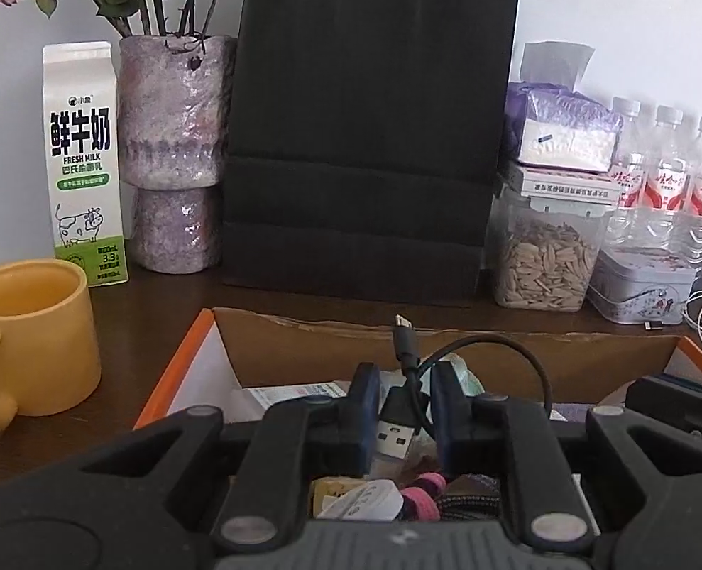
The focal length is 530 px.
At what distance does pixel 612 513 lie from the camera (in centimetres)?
7.2

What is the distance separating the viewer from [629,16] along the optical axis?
1.616ft

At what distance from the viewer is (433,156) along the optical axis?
467mm

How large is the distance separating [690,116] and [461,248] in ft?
1.139

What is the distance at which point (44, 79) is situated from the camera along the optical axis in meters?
0.391

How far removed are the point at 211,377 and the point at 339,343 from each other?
0.081 metres

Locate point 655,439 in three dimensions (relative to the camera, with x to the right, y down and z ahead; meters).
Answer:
(0.053, 0.028, 0.080)

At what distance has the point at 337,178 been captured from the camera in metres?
0.484

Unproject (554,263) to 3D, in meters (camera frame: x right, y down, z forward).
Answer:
(0.199, -0.019, 0.493)

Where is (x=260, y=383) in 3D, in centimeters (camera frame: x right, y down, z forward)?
(-6.0, 6.5, 34.3)

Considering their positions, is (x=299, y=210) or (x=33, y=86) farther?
(x=33, y=86)

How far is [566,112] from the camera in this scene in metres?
0.423

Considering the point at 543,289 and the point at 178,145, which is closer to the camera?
the point at 178,145

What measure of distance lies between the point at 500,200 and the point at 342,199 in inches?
6.09

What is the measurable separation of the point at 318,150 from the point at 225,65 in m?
0.126

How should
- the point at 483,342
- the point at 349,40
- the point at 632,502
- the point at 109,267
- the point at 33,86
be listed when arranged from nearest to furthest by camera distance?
the point at 632,502
the point at 483,342
the point at 349,40
the point at 109,267
the point at 33,86

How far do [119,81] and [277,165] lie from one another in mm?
181

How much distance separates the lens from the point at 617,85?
525 mm

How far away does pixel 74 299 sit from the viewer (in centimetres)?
30.7

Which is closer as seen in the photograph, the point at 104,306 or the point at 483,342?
the point at 483,342

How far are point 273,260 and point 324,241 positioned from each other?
55mm

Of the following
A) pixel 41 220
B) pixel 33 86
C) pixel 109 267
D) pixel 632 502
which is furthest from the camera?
pixel 41 220

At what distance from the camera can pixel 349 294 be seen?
0.523 metres
